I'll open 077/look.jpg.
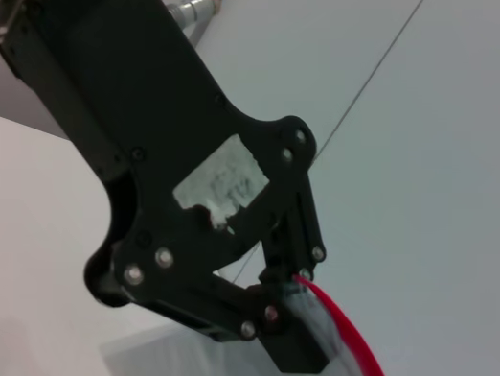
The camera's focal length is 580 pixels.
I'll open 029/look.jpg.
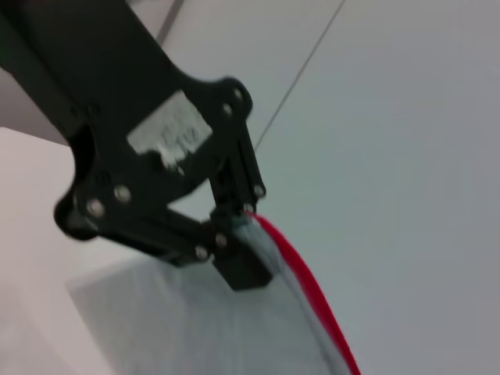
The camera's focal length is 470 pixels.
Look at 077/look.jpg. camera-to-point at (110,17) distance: 152 mm.
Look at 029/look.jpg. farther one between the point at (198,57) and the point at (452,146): The point at (198,57).
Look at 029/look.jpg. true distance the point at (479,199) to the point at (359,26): 227 mm.
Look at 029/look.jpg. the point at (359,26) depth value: 492 mm.
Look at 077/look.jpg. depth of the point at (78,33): 147 mm.
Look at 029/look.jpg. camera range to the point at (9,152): 578 mm.
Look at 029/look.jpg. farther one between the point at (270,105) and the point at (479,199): The point at (270,105).
